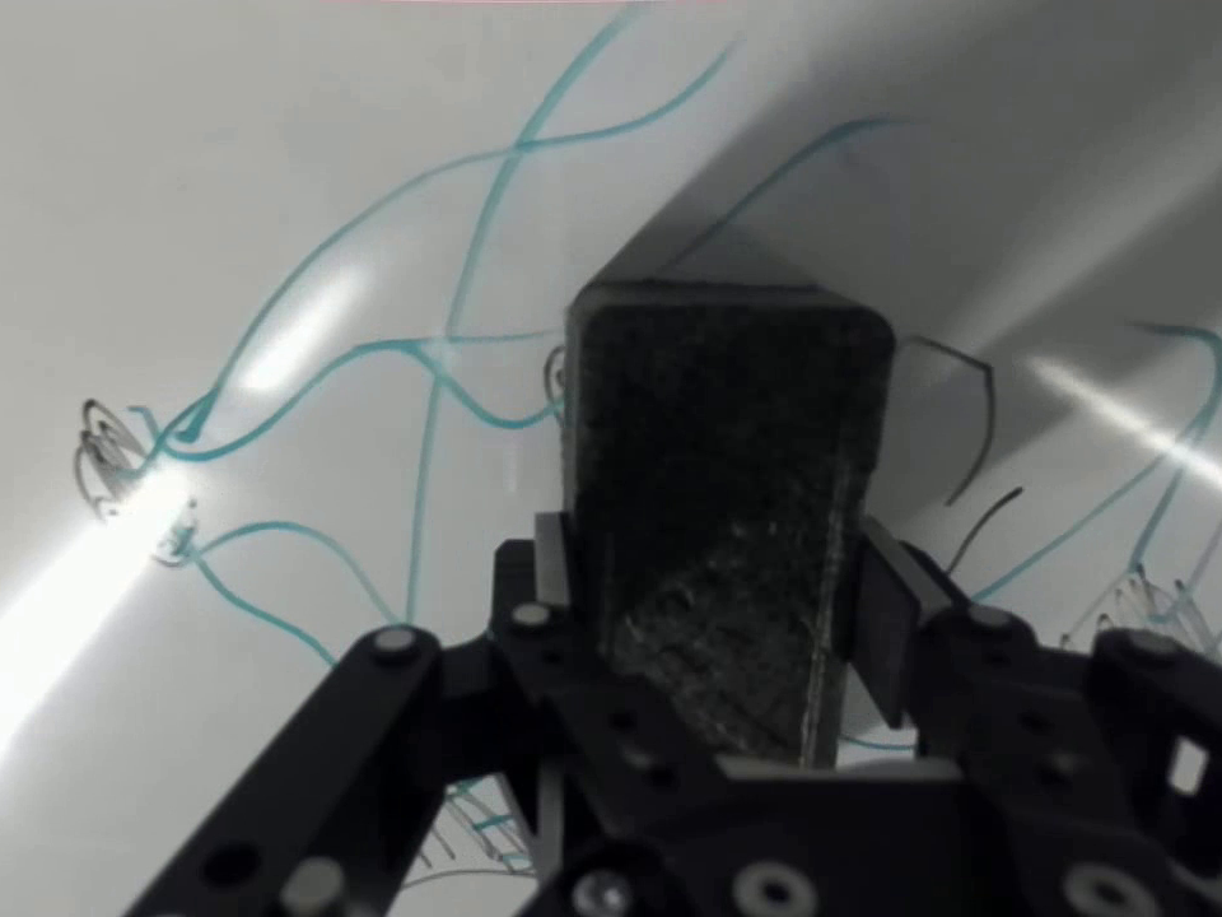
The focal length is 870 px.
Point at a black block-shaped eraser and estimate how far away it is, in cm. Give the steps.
Location: (727, 422)
Opposite edges: (563, 492), (857, 534)
Apparent size = √((857 - 563)² + (534 - 492)²) = 297 px
Real size ≈ 4.9 cm
Depth = focal length · real size / apparent size = 870 · 4.9 / 297 = 14.4 cm
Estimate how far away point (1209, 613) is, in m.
0.185
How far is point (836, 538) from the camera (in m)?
0.143
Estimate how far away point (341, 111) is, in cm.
14.8
